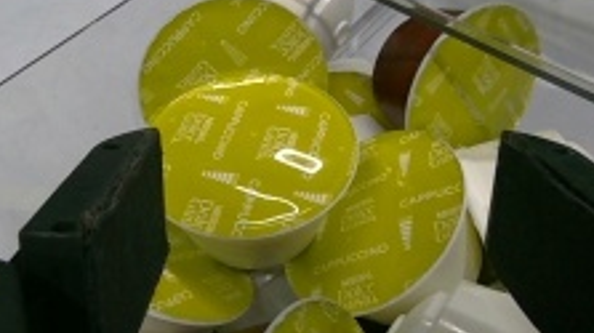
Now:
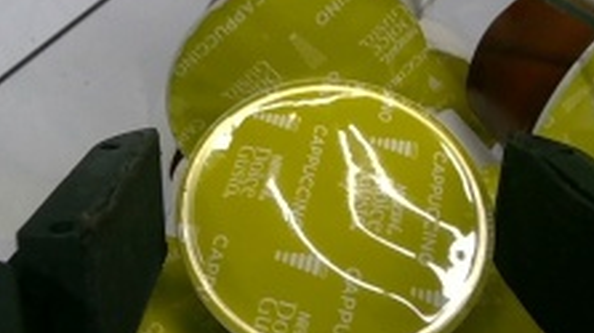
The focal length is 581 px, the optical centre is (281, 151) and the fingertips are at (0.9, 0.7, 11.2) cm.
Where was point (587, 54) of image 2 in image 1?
[434, 48]
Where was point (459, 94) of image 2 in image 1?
[375, 106]
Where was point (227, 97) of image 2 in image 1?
[180, 87]
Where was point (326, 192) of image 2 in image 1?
[242, 138]
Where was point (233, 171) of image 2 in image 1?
[179, 127]
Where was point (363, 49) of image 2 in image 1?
[274, 51]
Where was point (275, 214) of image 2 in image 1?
[205, 150]
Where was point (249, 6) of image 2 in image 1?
[190, 22]
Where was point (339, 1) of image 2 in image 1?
[253, 16]
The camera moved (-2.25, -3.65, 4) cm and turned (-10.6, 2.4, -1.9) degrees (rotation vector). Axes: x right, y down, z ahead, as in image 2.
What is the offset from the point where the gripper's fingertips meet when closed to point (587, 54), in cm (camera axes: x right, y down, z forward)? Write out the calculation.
In image 1: (434, 48)
Lens distortion: small
Without the rotation = (434, 48) rotated by (10.6, -2.4, 1.9) degrees = (421, -61)
Disparity in x = 421 − 587 = -166 px
Pixels from centre = 421 − 281 = 140 px
Depth = (focal length × move right − pixels from centre × move ahead) / disparity = (581 × (-2.25) − 140 × 4) / (-166) = (-1307.25 − 560) / (-166) = -1867.25 / (-166) = 11.2 cm
Right of the camera = (x − centre x) × depth / focal length = (587 − 281) × 11.2 / 581 = 5.9 cm
Down from the camera = (y − centre y) × depth / focal length = (54 − 151) × 11.2 / 581 = -1.9 cm
Offset = (right, down, depth) − fingertips = (5.9, -1.9, 11.2) − (0.9, 0.7, 11.2) = (5.0, -2.6, 0.0) cm
If I closed now, would that point be between the fingertips? no
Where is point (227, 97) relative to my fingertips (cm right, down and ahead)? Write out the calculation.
In image 1: (180, 87)
Lens distortion: small
Without the rotation = (180, 87) rotated by (10.6, -2.4, 1.9) degrees = (154, -30)
Disparity in y = -30 − 97 = -127 px
Pixels from centre = -30 − 151 = -181 px
Depth = (focal length × move down − pixels from centre × move ahead) / disparity = (581 × (-3.65) − (-181) × 4) / (-127) = (-2120.65 − (-724)) / (-127) = -1396.65 / (-127) = 11.0 cm
Right of the camera = (x − centre x) × depth / focal length = (227 − 281) × 11.0 / 581 = -1.0 cm
Down from the camera = (y − centre y) × depth / focal length = (97 − 151) × 11.0 / 581 = -1.0 cm
Offset = (right, down, depth) − fingertips = (-1.0, -1.0, 11.0) − (0.9, 0.7, 11.2) = (-1.9, -1.7, -0.2) cm
If I closed now, would that point be between the fingertips? maybe
